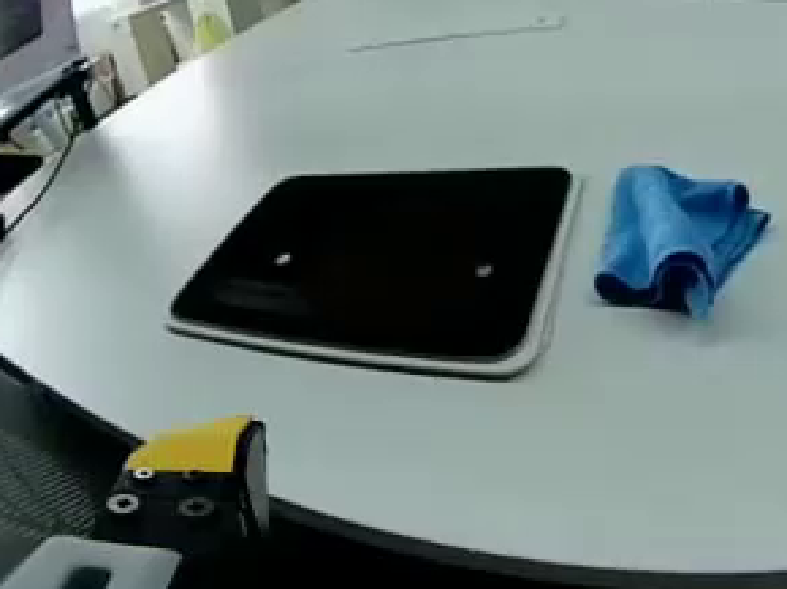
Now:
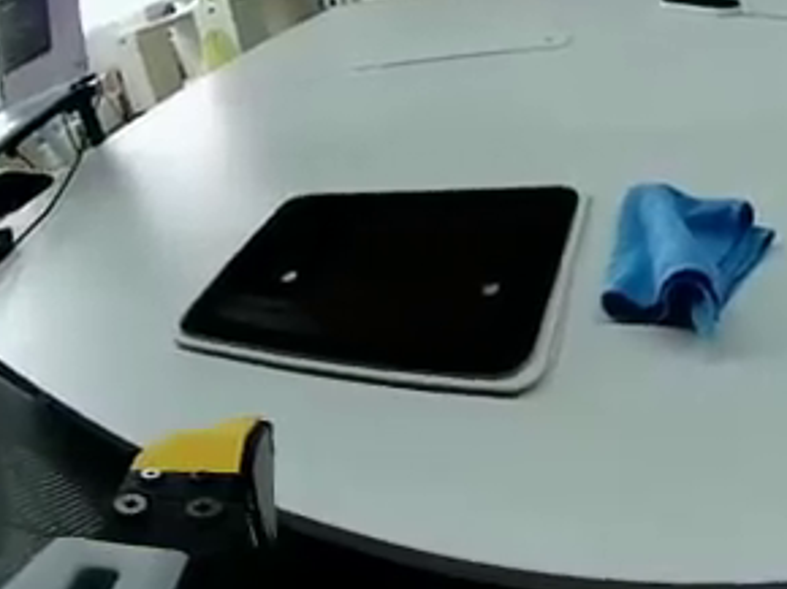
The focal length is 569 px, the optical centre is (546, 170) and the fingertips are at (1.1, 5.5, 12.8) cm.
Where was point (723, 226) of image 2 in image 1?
[718, 208]
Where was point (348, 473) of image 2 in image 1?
[340, 458]
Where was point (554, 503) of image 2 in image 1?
[547, 491]
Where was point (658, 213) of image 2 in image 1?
[651, 195]
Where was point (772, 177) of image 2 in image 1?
[768, 161]
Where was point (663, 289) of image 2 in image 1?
[657, 271]
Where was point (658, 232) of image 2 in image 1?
[652, 214]
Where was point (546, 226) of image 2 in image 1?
[539, 208]
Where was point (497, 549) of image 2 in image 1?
[491, 537]
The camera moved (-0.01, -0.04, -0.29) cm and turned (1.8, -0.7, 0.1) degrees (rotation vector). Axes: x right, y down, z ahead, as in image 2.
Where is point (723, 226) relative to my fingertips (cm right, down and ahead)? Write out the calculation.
In image 1: (718, 208)
Lens distortion: small
Without the rotation = (718, 208) rotated by (-1.8, 0.7, -0.1) degrees = (726, 226)
Parallax in x = 726 - 723 = 3 px, too small to triangulate
Depth: about 28.4 cm
Right of the camera: about 9.1 cm
Down from the camera: about 2.9 cm
Offset = (right, down, depth) - fingertips = (9.1, 2.9, 28.4) - (1.1, 5.5, 12.8) = (8.0, -2.6, 15.6) cm
Between the fingers? no
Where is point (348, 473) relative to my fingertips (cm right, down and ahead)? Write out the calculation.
In image 1: (340, 458)
Lens distortion: too large to triangulate
Depth: about 19.6 cm
Right of the camera: about -8.0 cm
Down from the camera: about 12.2 cm
Offset = (right, down, depth) - fingertips = (-8.0, 12.2, 19.6) - (1.1, 5.5, 12.8) = (-9.1, 6.7, 6.8) cm
Between the fingers? no
